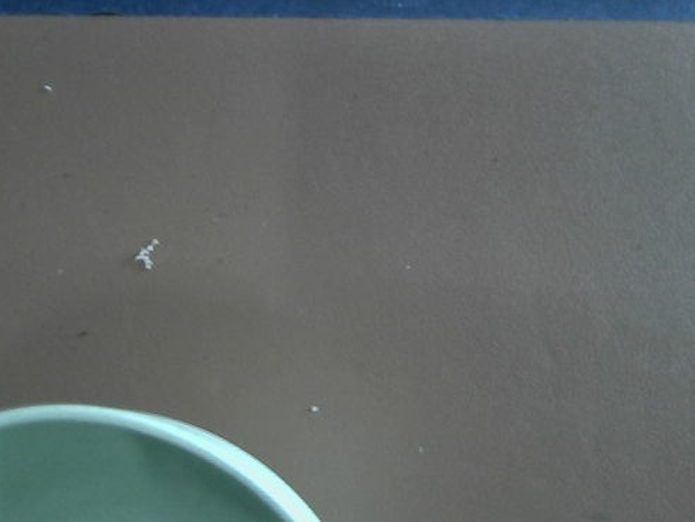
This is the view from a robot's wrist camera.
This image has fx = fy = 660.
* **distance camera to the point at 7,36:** 196 mm
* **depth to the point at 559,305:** 180 mm
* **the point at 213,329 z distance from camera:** 186 mm
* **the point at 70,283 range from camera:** 190 mm
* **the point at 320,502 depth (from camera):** 181 mm
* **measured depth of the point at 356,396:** 182 mm
